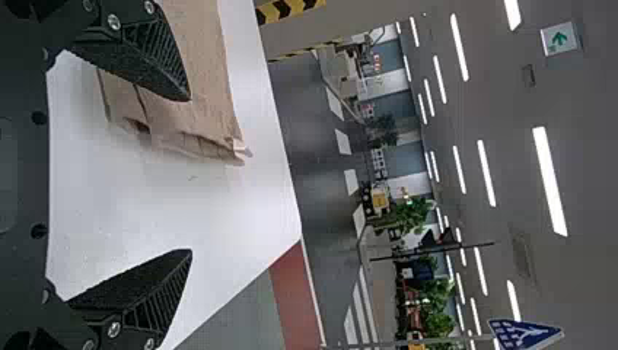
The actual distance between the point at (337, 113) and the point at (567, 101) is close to 17 feet.
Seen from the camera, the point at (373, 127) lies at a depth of 38 feet.
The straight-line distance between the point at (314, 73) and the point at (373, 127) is 19 feet.
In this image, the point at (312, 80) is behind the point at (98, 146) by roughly 18 feet.
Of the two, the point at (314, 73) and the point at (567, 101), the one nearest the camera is the point at (567, 101).
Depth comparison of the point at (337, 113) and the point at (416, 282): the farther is the point at (416, 282).
